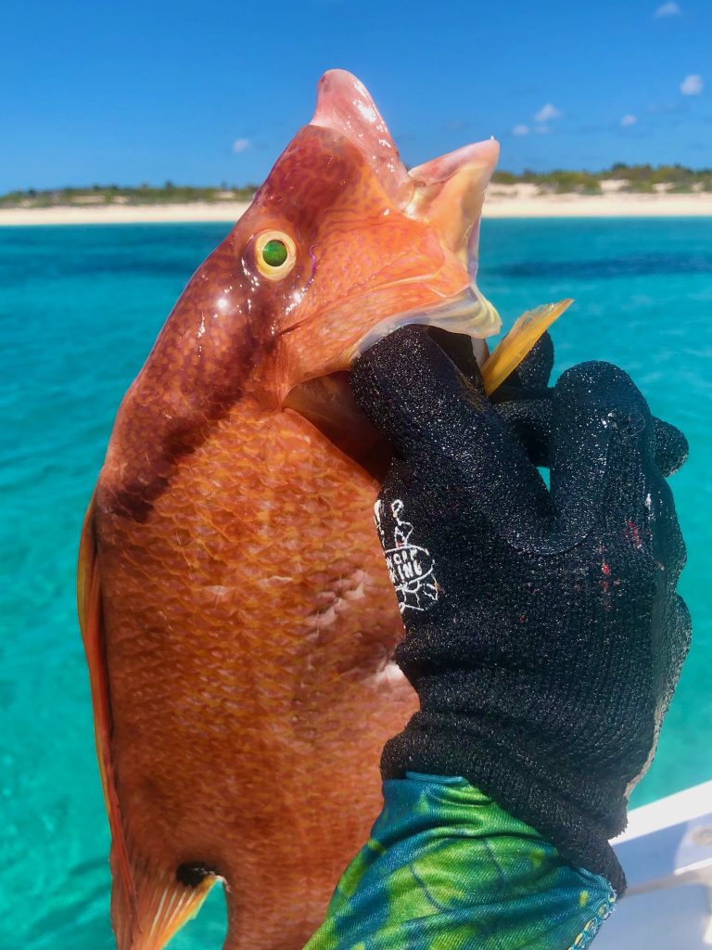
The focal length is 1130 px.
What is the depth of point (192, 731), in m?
0.478
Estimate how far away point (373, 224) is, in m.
0.440
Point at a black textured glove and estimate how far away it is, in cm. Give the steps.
Location: (529, 582)
Edge pixels: (424, 330), (583, 866)
Size in pixels = sqrt((583 - 424)^2 + (866 - 330)^2) = 559 px
Physical size ≈ 19.0 cm
Distance = focal length * physical size / size in pixels = 1130 * 19.0 / 559 = 38.4 cm
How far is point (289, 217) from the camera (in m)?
0.450
